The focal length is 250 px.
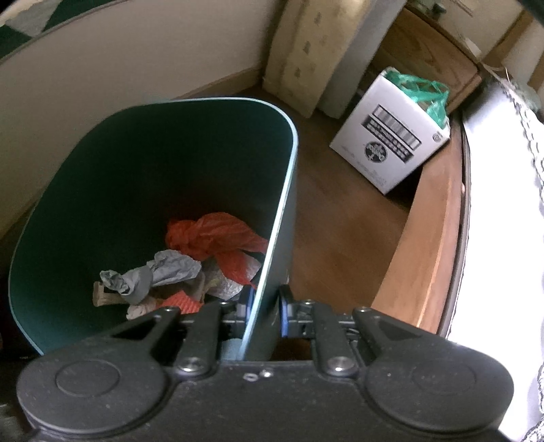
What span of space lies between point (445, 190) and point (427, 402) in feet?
1.382

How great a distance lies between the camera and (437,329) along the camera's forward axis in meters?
0.211

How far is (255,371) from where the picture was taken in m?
0.052

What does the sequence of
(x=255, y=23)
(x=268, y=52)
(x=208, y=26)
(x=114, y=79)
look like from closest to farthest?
(x=114, y=79), (x=208, y=26), (x=255, y=23), (x=268, y=52)

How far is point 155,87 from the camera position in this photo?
40.3cm

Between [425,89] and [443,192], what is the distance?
308mm

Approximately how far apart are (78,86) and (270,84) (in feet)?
1.706

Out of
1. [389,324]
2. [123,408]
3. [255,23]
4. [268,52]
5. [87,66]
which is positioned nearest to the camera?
[123,408]

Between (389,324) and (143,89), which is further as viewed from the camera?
(143,89)

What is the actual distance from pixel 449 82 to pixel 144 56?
70.8cm

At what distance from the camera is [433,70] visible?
1.481ft

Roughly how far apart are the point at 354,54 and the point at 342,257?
20.29 inches

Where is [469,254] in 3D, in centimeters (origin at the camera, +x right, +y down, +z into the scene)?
(26.0, 3.2, 24.8)

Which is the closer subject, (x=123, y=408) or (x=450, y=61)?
(x=123, y=408)

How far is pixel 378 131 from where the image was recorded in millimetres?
534

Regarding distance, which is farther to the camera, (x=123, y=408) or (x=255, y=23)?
(x=255, y=23)

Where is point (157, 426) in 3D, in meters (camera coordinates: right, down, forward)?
(-0.020, 0.036, 0.031)

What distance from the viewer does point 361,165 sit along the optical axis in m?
0.625

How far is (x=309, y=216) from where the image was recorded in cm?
53.5

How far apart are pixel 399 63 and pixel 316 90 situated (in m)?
0.253

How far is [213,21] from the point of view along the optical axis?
1.179 ft

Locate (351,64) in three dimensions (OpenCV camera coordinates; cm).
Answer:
(21.6, -43.8, 53.2)

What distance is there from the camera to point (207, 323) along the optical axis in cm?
7.7
